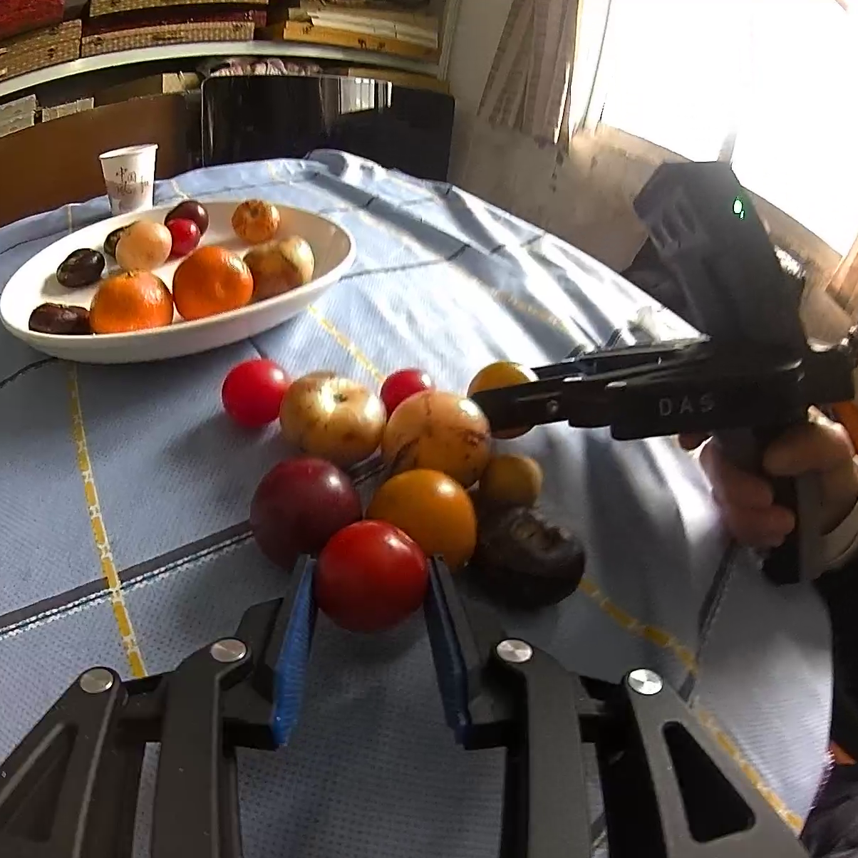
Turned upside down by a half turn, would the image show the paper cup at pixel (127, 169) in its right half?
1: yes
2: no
1: yes
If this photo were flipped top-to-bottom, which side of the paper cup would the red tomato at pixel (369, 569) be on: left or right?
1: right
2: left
1: right
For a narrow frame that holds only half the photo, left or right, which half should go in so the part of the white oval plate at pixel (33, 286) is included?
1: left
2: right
1: left
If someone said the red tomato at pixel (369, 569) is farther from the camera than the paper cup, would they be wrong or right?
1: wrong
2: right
1: wrong
